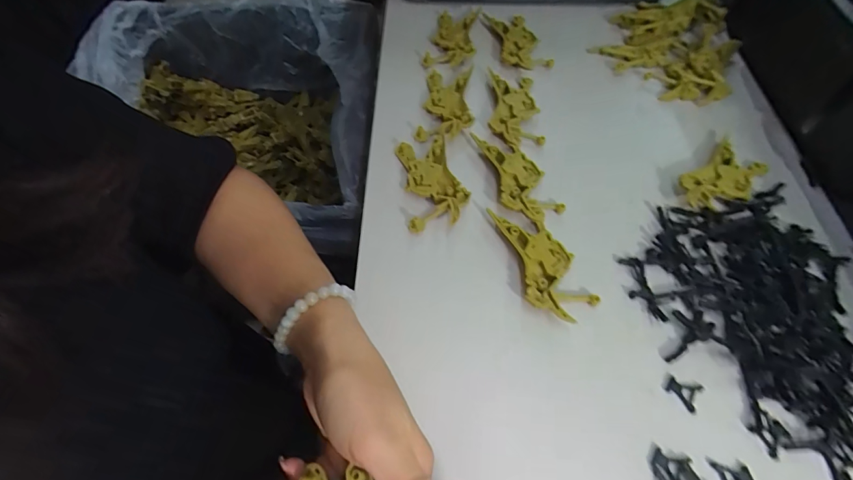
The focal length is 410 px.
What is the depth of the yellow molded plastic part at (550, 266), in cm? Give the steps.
Endpoints: (491, 210), (559, 318)
Actual size ≈ 9.8 cm
Size in the image = √((559 − 491)² + (318 − 210)²) = 128 px
Distance from the camera = focal length × actual size ÷ size in the image = 410 × 9.8 ÷ 128 = 31.4 cm
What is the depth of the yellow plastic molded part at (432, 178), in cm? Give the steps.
Endpoints: (436, 135), (454, 223)
Actual size ≈ 7.8 cm
Size in the image = √((454 − 436)² + (223 − 135)²) = 90 px
Distance from the camera = focal length × actual size ÷ size in the image = 410 × 7.8 ÷ 90 = 35.5 cm
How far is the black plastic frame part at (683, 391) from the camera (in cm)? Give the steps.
Endpoints: (666, 379), (701, 391)
Actual size ≈ 2.5 cm
Size in the image = √((701 − 666)² + (391 − 379)²) = 37 px
Distance from the camera = focal length × actual size ÷ size in the image = 410 × 2.5 ÷ 37 = 27.7 cm
